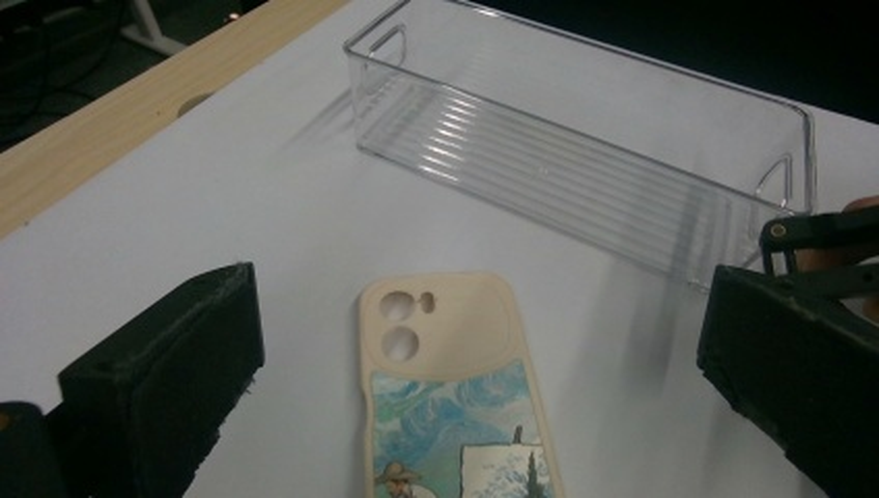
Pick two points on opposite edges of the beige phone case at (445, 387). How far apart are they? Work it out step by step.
True size ≈ 7.9 cm
Opposite edges: (366, 390), (536, 384)
Size in pixels = √((536 − 366)² + (390 − 384)²) = 170 px
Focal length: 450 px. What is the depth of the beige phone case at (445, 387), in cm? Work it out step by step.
Depth = focal length × true size / size in pixels = 450 × 7.9 / 170 = 20.9 cm
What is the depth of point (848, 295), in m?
0.160
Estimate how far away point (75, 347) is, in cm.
21.4
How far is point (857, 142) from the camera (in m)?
0.364
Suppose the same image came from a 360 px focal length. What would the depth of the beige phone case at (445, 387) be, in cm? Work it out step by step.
Depth = focal length × true size / size in pixels = 360 × 7.9 / 170 = 16.7 cm
